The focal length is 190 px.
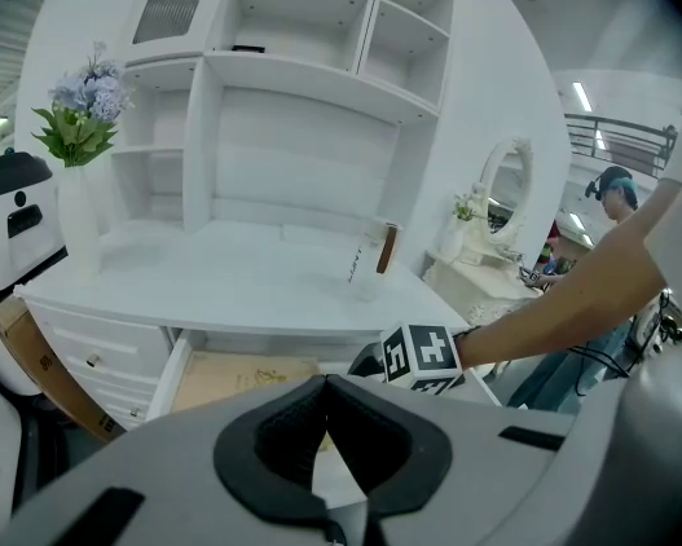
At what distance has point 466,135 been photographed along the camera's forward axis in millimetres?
829

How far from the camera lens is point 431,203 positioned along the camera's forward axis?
0.967 m

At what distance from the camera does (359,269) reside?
0.372 meters

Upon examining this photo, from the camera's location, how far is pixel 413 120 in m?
0.613

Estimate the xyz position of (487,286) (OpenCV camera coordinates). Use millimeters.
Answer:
(659, 54, 780)

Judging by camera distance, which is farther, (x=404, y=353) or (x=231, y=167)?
(x=231, y=167)

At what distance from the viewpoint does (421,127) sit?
1.958 ft

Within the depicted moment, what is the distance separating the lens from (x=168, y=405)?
0.514ft

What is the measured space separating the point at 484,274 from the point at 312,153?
39.77 inches

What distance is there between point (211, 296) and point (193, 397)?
0.516ft

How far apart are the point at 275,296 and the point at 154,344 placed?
21.9 centimetres

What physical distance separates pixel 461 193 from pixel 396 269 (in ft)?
2.510

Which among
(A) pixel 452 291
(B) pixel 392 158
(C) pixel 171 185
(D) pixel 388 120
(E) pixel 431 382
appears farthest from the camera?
(A) pixel 452 291

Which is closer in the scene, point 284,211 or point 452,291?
point 284,211

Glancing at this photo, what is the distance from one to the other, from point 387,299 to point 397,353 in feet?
0.740

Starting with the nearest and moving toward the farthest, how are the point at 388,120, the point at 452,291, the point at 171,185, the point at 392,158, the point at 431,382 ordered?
the point at 431,382
the point at 171,185
the point at 388,120
the point at 392,158
the point at 452,291

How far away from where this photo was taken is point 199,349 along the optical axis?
0.289 m

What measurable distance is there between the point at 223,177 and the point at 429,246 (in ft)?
3.536

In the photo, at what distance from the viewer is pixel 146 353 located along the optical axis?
0.217 meters

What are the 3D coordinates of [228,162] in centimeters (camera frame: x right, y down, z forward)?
(-40.8, -42.0, 60.5)

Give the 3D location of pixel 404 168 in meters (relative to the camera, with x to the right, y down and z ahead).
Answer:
(0.247, -0.399, 0.696)

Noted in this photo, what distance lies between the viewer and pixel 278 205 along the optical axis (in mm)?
735

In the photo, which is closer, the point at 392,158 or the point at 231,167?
the point at 231,167
